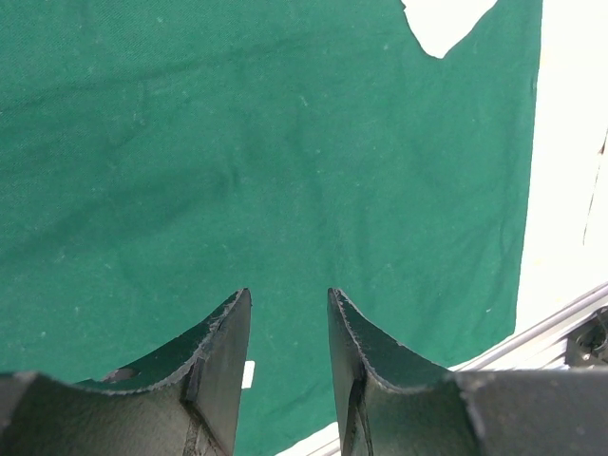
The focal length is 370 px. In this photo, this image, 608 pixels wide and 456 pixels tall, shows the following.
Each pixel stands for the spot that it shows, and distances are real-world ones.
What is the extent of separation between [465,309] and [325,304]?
0.146 m

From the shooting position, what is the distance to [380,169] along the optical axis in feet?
0.817

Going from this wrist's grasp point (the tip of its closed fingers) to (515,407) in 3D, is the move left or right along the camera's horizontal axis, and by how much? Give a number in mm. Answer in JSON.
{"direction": "right", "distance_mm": 26}

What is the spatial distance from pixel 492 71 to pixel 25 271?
1.023 feet

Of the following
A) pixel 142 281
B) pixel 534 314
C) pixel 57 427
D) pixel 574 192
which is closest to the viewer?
pixel 57 427

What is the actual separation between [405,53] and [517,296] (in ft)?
0.873

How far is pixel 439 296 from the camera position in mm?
317

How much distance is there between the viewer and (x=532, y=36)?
0.259 metres

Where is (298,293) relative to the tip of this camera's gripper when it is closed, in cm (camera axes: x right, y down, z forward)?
(0.0, 1.9, 11.1)

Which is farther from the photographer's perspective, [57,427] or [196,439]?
[196,439]

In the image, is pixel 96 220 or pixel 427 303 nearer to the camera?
pixel 96 220

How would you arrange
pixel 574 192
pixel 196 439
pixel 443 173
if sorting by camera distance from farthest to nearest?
pixel 574 192, pixel 443 173, pixel 196 439

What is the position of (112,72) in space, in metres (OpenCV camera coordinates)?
(-0.092, -0.074, 0.171)

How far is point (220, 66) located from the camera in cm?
18.9

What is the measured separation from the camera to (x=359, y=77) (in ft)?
0.722

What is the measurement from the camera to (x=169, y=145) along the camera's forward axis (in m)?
0.193

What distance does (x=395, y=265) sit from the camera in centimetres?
28.6

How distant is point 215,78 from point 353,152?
95 mm

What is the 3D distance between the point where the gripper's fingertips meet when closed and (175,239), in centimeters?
9.6

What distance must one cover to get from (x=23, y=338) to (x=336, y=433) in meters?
0.257

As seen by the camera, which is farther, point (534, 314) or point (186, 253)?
point (534, 314)

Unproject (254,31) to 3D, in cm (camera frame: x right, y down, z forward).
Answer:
(-2.9, -10.2, 18.9)

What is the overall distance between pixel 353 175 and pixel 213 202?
9.2 cm

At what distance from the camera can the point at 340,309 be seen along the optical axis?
115 millimetres

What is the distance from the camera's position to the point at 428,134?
0.836 ft

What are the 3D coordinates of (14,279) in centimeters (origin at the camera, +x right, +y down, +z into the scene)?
(-15.0, 2.5, 18.6)

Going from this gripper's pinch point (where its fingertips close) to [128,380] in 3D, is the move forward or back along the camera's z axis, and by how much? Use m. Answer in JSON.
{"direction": "back", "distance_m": 0.084}
